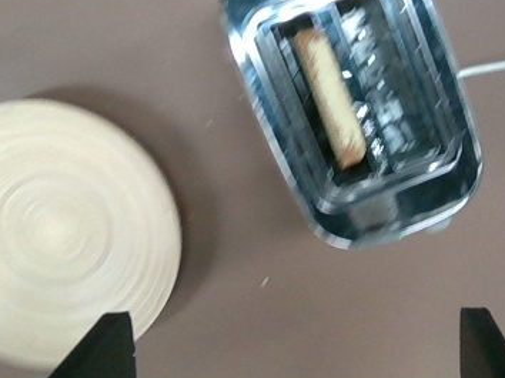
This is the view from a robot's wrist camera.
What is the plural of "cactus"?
Cacti or cactuses
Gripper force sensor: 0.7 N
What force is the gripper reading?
0.7 N
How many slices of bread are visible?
One slice
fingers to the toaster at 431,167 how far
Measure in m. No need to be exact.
About 0.28 m straight-line.
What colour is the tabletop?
Brown
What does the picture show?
A shiny toaster with a slice of bread in one slot sits on a brown surface near a round, pale plate, with dark gripper fingers at the bottom edge.
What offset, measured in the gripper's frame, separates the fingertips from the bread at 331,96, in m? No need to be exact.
You'd move 0.01 m to the right, 0.05 m up and 0.26 m forward.
